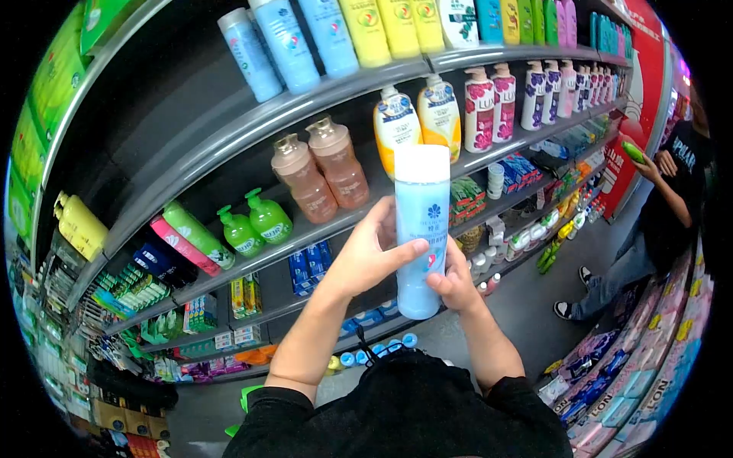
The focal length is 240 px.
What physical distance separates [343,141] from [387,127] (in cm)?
9.3

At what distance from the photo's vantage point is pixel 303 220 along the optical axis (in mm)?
630

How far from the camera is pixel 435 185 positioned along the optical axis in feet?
0.74

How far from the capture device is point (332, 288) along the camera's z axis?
10.21 inches

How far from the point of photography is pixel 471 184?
76.8 cm

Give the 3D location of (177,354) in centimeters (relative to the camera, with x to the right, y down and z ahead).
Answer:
(-111.7, 79.7, 90.2)

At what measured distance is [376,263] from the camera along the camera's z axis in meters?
0.24

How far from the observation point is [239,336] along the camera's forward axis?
959 mm

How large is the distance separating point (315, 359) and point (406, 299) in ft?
0.53

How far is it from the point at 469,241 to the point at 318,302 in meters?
0.84

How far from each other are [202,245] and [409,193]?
1.657ft

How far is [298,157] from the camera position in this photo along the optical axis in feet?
1.38

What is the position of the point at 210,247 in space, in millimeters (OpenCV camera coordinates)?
(-379, 63, 493)

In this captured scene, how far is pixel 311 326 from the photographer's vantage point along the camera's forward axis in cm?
27.2

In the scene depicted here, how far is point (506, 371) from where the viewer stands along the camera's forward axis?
0.913ft

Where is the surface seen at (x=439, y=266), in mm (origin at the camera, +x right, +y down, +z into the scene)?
(87, 52, 254)
